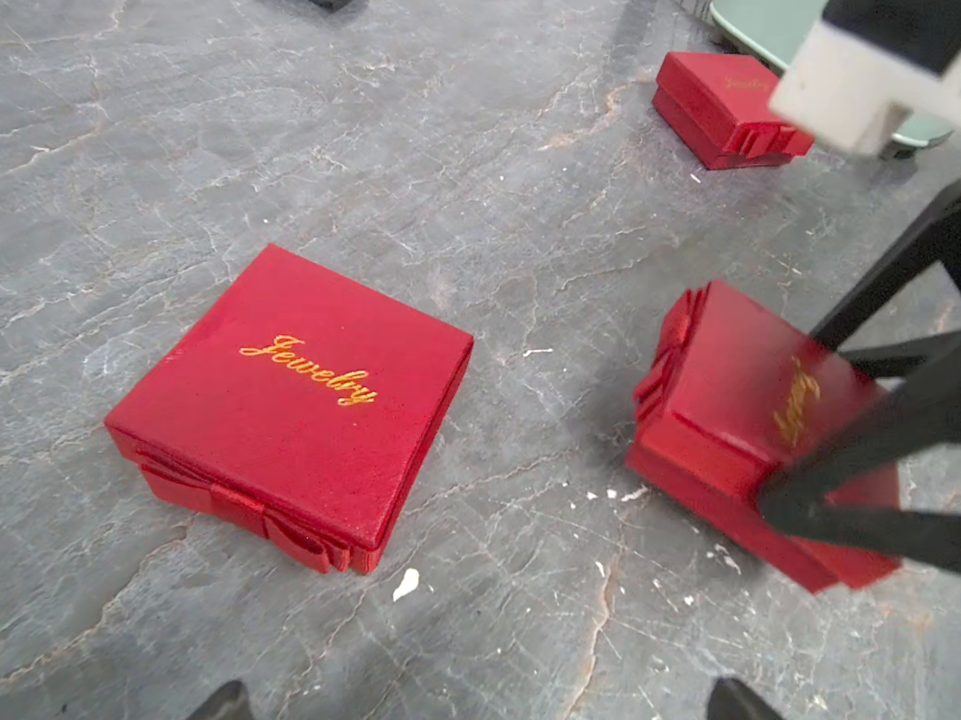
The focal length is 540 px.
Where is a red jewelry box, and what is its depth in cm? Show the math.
Position in the image: (277, 430)
Edge pixels: (172, 350), (420, 465)
Span in pixels = √((420 − 172)² + (465 − 350)²) = 273 px
Real span ≈ 8.4 cm
Depth = focal length × real span / span in pixels = 540 × 8.4 / 273 = 16.6 cm
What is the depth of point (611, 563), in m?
0.201
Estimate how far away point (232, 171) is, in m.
0.271
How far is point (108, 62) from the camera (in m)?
0.298
